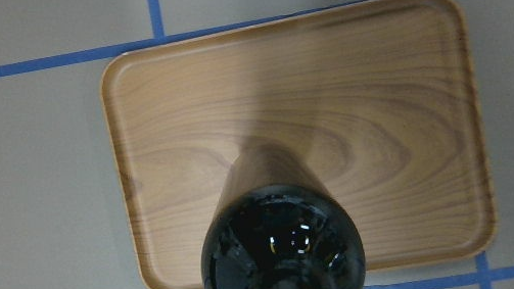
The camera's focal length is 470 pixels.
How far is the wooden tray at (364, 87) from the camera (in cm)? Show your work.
Physical size ≈ 30.9 cm
Edges: (123, 186), (478, 117)
Size in the image = sqrt((478 - 123)^2 + (186 - 117)^2) = 362 px
Distance from the camera = focal length * physical size / size in the image = 470 * 30.9 / 362 = 40.1 cm
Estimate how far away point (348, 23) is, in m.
0.394
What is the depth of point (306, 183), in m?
0.219
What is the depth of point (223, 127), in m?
0.412
